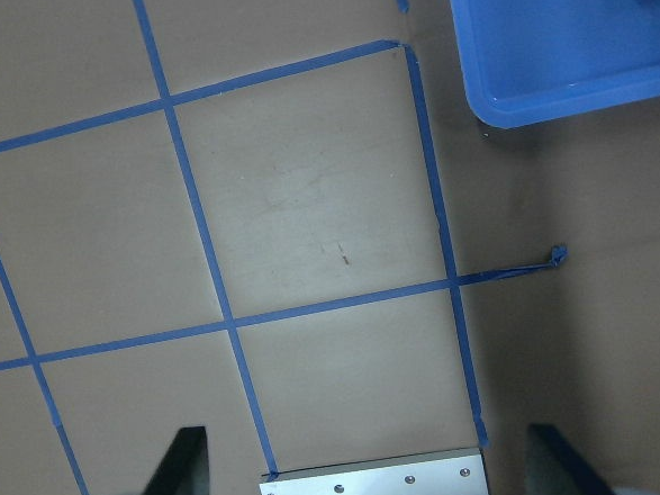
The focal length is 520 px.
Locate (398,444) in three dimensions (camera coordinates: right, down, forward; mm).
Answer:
(76, 219, 579)

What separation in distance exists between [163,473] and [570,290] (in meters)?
0.483

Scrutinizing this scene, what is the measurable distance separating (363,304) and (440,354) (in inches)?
3.81

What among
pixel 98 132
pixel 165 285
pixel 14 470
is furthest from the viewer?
pixel 14 470

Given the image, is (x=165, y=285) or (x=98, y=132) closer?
(x=98, y=132)

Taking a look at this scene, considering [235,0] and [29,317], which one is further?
[29,317]

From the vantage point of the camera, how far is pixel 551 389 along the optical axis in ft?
1.782

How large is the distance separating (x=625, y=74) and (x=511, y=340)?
0.892ft

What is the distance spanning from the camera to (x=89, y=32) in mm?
503

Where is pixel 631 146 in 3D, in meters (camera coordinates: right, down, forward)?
(0.277, -0.093, 0.476)

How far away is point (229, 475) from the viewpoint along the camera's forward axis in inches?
24.14

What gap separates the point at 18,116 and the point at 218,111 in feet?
0.696

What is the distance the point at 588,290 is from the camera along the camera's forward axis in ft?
1.685

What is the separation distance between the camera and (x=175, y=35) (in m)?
0.495

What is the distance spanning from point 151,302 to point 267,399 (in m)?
0.167

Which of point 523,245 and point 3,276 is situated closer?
point 523,245

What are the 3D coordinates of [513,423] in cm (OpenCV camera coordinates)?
(19.6, 18.8, 55.7)

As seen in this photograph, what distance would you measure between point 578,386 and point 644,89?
0.296 metres

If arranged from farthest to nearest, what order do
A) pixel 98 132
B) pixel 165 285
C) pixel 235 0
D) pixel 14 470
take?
pixel 14 470 → pixel 165 285 → pixel 98 132 → pixel 235 0

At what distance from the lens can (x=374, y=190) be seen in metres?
0.512

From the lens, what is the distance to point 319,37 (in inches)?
18.97

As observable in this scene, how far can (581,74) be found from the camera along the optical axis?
1.526 feet

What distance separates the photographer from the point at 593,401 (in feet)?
1.775
